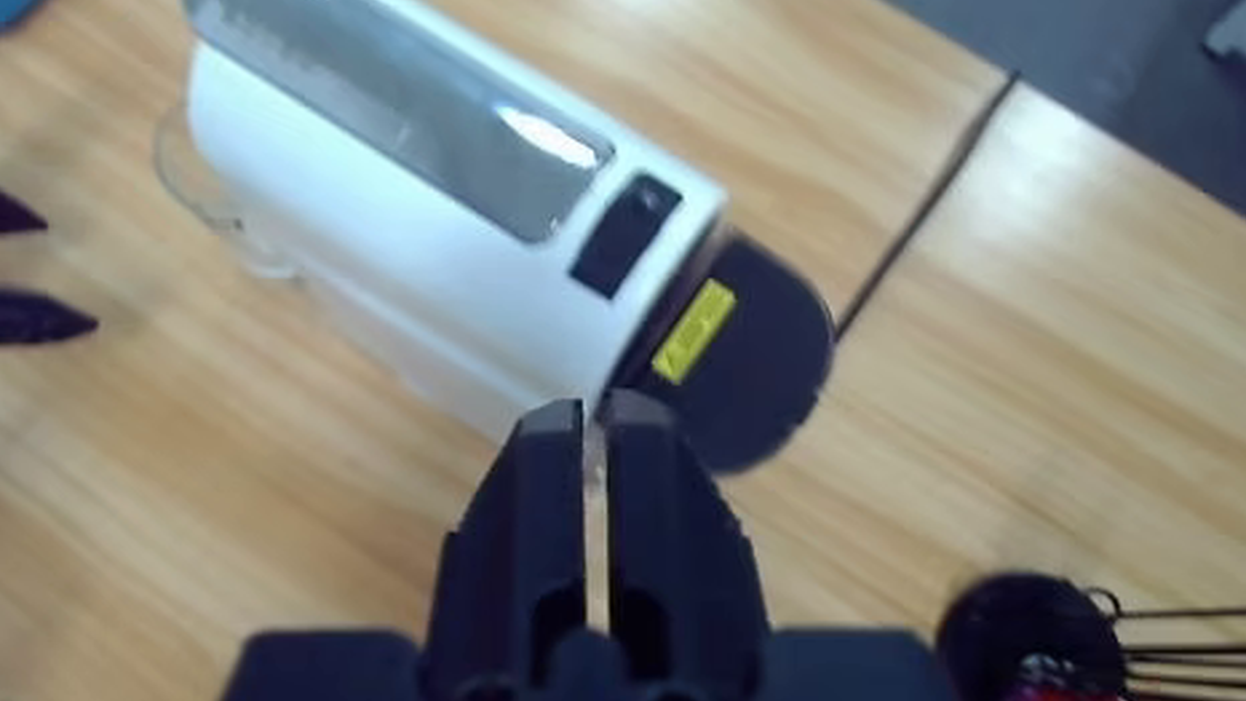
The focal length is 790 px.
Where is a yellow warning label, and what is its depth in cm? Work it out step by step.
Pixel: (712, 301)
Endpoints: (663, 378), (724, 286)
Size in pixels = √((724 − 663)² + (378 − 286)²) = 110 px
Physical size ≈ 4.6 cm
Distance from the camera = focal length × physical size / size in pixels = 790 × 4.6 / 110 = 33.0 cm
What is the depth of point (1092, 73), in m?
1.45
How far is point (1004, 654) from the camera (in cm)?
45.5
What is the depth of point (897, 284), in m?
0.51
